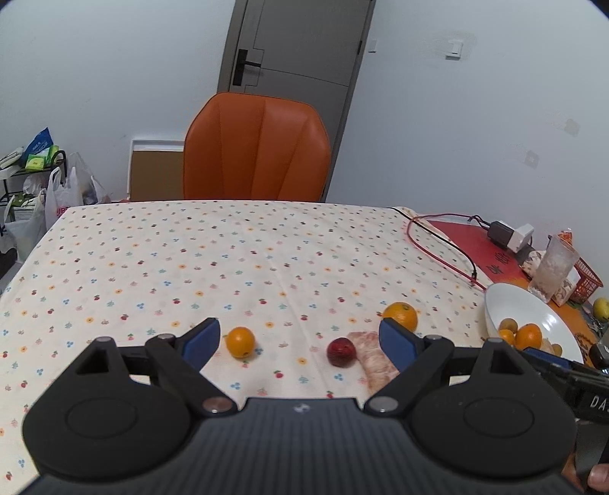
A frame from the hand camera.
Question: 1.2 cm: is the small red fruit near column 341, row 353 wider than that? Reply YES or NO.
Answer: YES

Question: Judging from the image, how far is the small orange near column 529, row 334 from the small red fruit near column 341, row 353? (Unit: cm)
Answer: ~25.8 cm

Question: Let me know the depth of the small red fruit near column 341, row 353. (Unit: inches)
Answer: It's roughly 9.3 in from the lens.

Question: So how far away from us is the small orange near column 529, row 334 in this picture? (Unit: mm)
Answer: The camera is 263 mm from the small orange near column 529, row 334.

